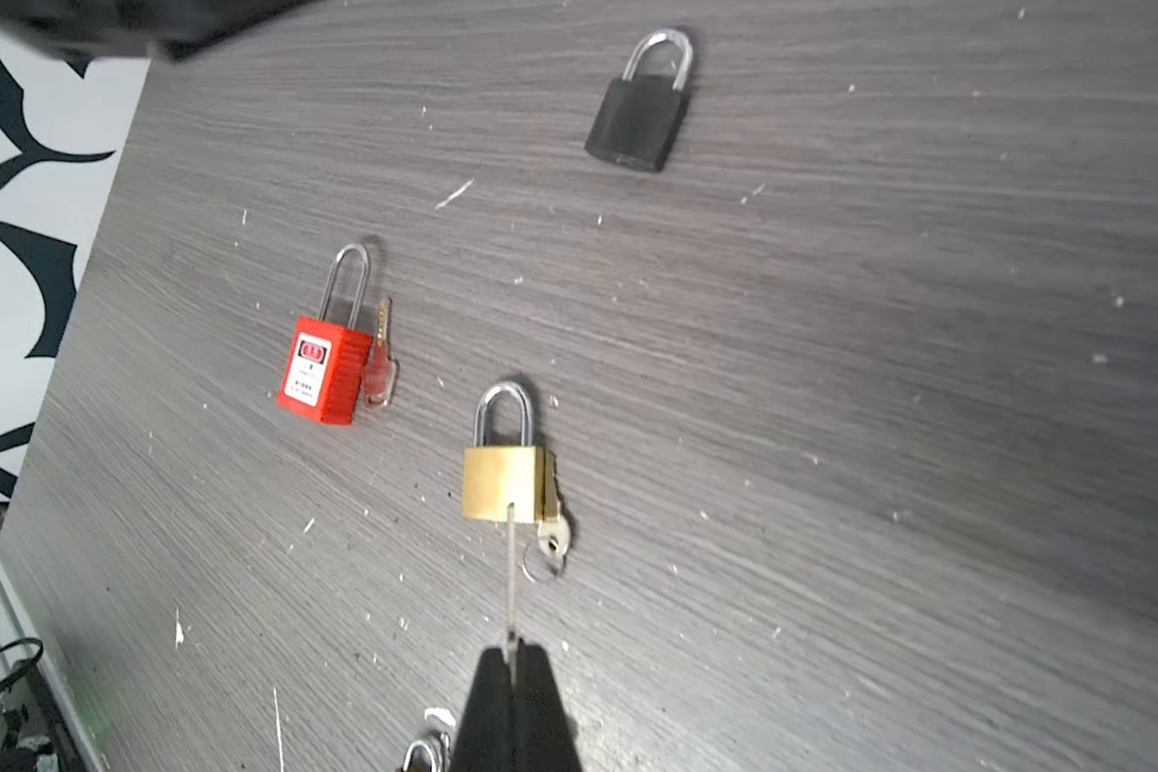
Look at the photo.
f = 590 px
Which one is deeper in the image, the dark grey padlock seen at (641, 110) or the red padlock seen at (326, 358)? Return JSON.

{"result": "red padlock"}

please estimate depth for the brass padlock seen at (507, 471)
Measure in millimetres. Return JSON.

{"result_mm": 230}

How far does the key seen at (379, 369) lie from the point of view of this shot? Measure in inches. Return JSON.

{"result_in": 12}

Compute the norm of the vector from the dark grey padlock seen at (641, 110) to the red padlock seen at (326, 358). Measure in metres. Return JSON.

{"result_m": 0.18}

